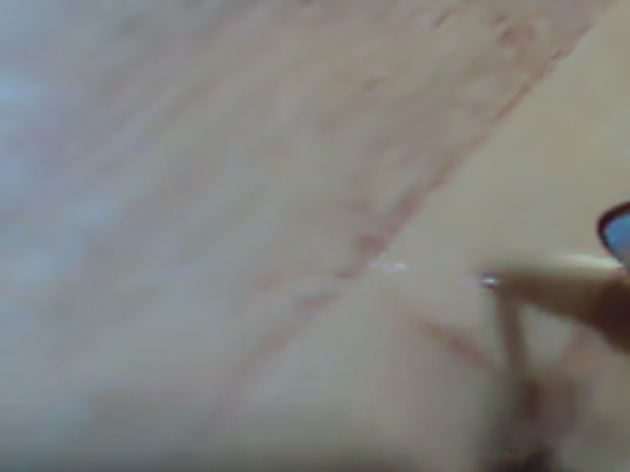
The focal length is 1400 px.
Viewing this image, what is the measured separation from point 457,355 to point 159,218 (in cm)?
6.7

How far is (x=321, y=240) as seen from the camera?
0.283 metres

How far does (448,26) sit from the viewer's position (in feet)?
0.966

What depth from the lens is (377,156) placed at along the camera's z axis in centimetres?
28.8

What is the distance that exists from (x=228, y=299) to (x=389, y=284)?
34mm

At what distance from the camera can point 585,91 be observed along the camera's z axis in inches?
11.94

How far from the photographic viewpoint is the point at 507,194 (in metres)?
0.296

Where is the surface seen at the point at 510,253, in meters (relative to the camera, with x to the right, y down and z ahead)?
(0.041, 0.004, 0.295)

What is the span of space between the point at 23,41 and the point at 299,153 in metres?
0.057

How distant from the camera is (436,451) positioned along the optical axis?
0.942 ft

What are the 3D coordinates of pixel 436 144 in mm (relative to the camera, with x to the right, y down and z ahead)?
(25, -19, 292)

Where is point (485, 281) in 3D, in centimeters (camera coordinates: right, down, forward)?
(3.6, 1.0, 29.3)

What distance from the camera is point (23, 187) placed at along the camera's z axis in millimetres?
267

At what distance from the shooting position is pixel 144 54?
27.5cm

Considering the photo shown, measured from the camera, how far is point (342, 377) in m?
0.282

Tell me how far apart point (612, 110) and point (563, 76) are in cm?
1.4
